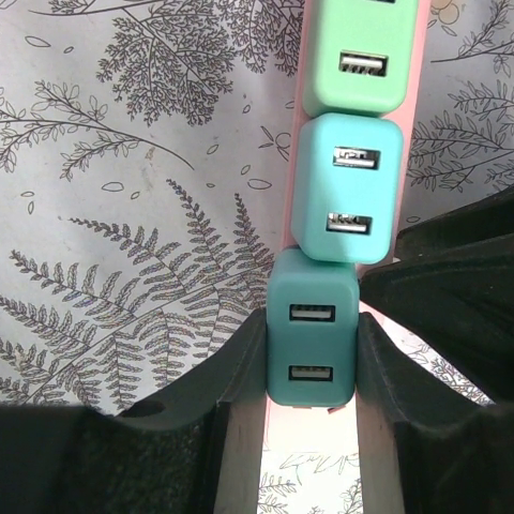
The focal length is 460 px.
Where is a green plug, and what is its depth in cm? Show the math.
Location: (361, 29)
Edge pixels: (308, 53), (411, 63)
Size in the image = √((411 − 308)² + (63 − 53)²) = 103 px
Actual size ≈ 2.7 cm
Depth = focal length × actual size ÷ size in the image = 460 × 2.7 ÷ 103 = 12.1 cm
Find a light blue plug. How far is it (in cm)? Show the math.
Location: (314, 289)
Edge pixels: (312, 260), (312, 406)
Size in the image = 406 − 260 = 146 px
Actual size ≈ 4.1 cm
Depth = focal length × actual size ÷ size in the image = 460 × 4.1 ÷ 146 = 12.9 cm
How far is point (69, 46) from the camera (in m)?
0.17
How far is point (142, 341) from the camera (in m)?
0.20
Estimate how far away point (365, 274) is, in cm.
17.2
